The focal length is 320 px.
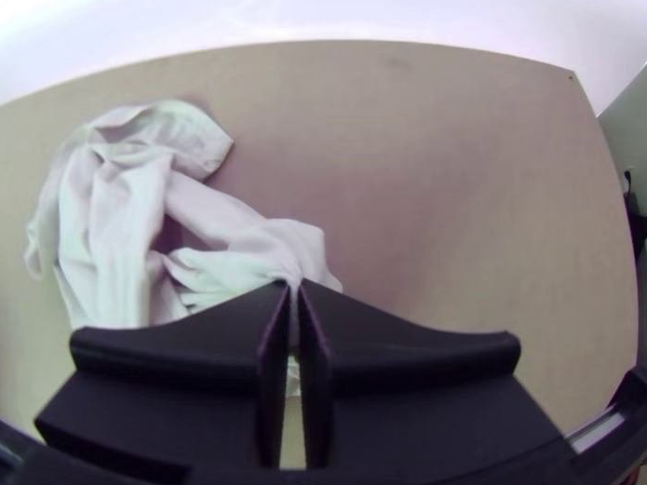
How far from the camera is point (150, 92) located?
1.047 ft

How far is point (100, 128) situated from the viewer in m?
0.275

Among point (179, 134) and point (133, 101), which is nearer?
point (179, 134)

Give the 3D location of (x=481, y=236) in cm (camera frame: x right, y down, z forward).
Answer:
(14.9, -0.1, 27.5)

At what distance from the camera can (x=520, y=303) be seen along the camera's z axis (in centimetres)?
26.1

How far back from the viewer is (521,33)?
0.323m

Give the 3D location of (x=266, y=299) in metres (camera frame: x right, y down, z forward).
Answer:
(-0.015, 0.015, 0.083)

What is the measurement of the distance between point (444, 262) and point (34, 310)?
44.6 cm

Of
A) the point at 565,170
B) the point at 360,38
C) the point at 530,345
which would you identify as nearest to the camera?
the point at 530,345

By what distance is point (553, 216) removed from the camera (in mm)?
278

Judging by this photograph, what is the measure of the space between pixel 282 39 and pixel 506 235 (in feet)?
1.128

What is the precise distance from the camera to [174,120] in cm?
27.9

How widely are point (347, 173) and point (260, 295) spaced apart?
0.728 ft

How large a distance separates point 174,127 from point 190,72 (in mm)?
106

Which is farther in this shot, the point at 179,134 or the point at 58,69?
the point at 58,69

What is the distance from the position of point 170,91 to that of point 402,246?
312mm

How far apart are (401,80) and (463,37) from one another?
0.145m

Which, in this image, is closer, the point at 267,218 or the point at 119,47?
the point at 267,218

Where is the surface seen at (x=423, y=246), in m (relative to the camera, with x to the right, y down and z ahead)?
(0.088, 0.005, 0.274)

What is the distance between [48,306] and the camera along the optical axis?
0.257 meters

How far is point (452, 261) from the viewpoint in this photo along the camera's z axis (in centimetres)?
27.1

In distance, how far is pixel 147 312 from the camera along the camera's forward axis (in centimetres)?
19.5

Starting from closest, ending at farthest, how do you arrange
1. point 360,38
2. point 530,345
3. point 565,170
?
1. point 530,345
2. point 565,170
3. point 360,38
